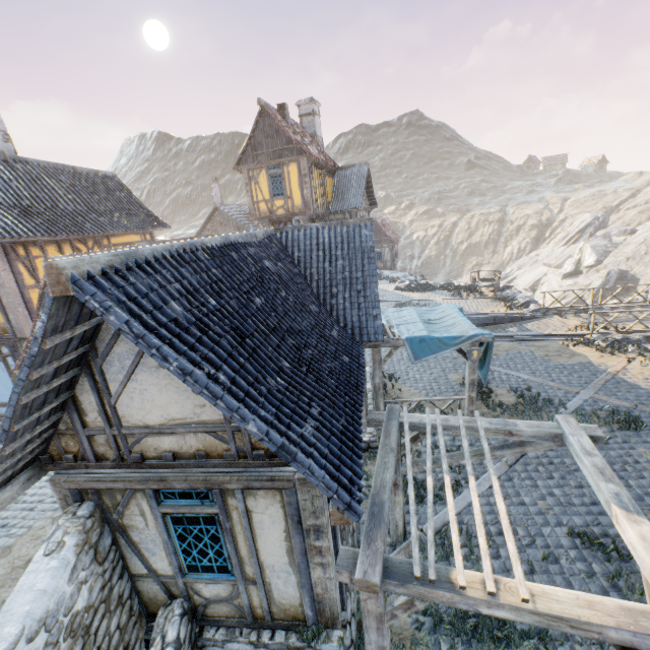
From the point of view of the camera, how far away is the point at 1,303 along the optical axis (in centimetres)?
1004

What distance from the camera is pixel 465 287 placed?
84.4 feet

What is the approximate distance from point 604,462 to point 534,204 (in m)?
81.9

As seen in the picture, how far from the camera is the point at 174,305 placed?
12.6ft

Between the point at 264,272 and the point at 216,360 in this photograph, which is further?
the point at 264,272

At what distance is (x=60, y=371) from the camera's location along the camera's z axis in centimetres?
392

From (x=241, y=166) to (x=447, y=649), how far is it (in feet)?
70.6

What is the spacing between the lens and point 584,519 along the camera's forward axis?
22.5 feet

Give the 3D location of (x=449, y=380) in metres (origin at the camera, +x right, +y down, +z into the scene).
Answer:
(4.94, 2.20, 12.91)

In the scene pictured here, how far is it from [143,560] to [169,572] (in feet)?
1.45

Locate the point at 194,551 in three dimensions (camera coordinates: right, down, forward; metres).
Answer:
(-1.98, 3.44, 4.92)

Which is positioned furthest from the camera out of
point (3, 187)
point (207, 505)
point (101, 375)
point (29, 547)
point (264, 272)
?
point (3, 187)

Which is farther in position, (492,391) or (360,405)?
(492,391)

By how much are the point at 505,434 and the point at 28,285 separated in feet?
45.5

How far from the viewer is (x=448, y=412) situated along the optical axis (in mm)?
10664

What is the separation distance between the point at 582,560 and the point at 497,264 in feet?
195

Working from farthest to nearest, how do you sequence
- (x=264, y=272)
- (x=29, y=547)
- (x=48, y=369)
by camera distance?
(x=29, y=547), (x=264, y=272), (x=48, y=369)

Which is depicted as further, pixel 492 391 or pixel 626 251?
pixel 626 251

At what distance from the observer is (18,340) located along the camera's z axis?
419 inches

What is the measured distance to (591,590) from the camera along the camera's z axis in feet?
18.5

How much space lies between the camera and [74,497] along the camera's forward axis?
4.75 meters

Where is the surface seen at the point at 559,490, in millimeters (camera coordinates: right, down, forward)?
(5487, 3868, 7617)

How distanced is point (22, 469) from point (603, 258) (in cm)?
5014
